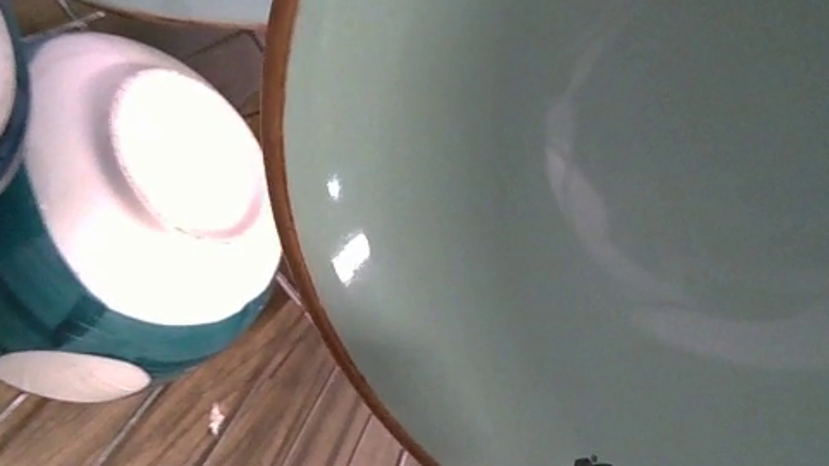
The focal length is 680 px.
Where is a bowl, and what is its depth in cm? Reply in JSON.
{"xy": [121, 263], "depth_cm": 17.0}
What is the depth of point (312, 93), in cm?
10.1
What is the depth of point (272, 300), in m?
0.334
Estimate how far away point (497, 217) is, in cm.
12.5
